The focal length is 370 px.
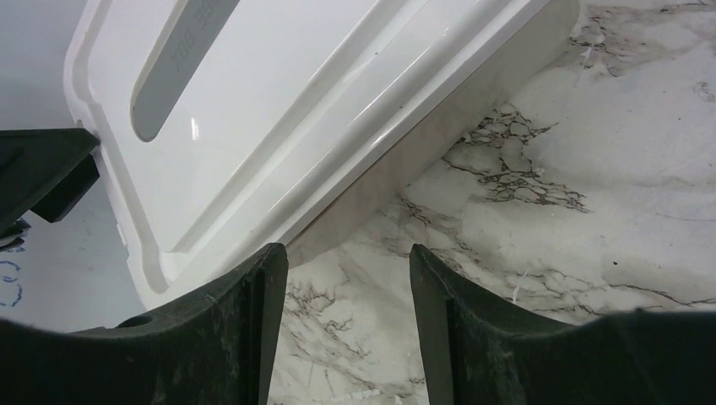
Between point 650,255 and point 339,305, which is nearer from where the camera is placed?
point 650,255

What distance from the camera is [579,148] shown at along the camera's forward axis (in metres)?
0.224

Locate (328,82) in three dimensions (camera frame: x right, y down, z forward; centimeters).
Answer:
(-1.1, -4.5, 13.3)

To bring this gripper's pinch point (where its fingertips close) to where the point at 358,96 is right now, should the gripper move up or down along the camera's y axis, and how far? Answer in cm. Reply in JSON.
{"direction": "up", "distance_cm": 5.6}

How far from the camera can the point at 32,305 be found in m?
0.410

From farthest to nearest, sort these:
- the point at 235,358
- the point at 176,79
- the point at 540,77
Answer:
1. the point at 540,77
2. the point at 176,79
3. the point at 235,358

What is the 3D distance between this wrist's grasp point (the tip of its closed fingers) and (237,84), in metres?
0.087

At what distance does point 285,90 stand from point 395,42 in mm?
50

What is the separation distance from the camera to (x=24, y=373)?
0.124ft

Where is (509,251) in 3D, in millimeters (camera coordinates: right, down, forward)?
(102, 32, 250)

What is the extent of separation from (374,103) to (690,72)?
0.190 metres

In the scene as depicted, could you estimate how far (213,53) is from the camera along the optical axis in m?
0.168

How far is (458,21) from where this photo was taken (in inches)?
4.23

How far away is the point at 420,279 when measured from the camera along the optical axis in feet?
0.389

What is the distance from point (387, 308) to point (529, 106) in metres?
0.188

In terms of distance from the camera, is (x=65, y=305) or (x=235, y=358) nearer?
(x=235, y=358)

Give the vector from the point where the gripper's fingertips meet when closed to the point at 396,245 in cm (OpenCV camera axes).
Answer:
(3.5, 1.4, 15.0)

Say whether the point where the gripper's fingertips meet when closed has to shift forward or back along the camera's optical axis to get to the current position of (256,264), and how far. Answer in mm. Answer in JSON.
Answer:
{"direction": "back", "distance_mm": 32}

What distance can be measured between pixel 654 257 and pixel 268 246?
0.214 metres

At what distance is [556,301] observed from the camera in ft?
0.772

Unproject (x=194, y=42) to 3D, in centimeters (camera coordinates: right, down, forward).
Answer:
(-8.0, -7.9, 17.6)

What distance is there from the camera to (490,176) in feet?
0.836

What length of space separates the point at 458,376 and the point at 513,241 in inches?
7.62

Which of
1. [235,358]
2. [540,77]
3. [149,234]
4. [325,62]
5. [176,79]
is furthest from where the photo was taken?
[540,77]

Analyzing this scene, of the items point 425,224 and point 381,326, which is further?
point 381,326

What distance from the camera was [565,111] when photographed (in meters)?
0.228

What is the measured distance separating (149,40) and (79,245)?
0.987ft
